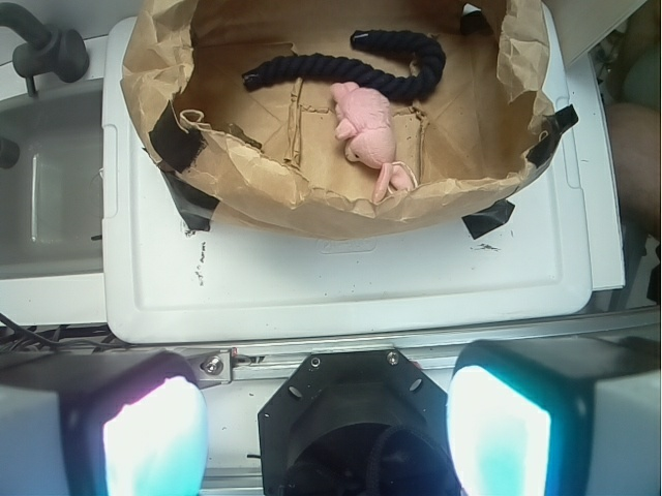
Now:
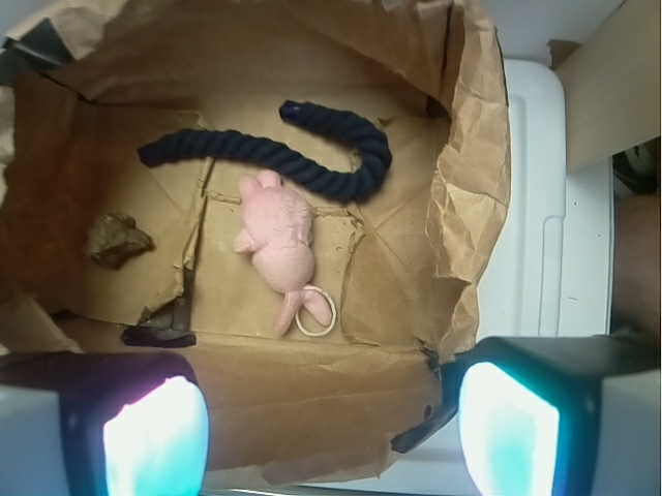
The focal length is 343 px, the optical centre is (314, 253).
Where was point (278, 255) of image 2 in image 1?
[376, 133]
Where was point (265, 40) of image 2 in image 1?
out of view
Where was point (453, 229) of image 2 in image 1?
[520, 64]
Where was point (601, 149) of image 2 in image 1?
[585, 43]
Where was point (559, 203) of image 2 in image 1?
[562, 91]
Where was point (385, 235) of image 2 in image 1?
[443, 123]
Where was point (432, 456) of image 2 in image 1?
[507, 288]
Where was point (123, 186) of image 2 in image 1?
[228, 108]
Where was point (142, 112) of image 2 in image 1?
[237, 49]
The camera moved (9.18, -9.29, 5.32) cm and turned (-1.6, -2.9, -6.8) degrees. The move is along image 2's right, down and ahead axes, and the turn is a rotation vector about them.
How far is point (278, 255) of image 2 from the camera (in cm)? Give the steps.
Same point in image 1: (376, 133)
Lens distortion: small
Corrected for the turn = (376, 133) rotated by (1.6, 2.9, 6.8) degrees = (410, 130)
Parallax in x = 410 - 278 = 132 px
Pixels from centre = 410 - 314 = 96 px
Depth = (focal length * move right - pixels from centre * move ahead) / parallax = (343 * 9.18 - 96 * 5.32) / 132 = (3148.74 - 510.72) / 132 = 2638.02 / 132 = 20.0 cm
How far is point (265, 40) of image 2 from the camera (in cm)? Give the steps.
Same point in image 1: out of view, so can't triangulate
Depth by eye ≈ 20.2 cm
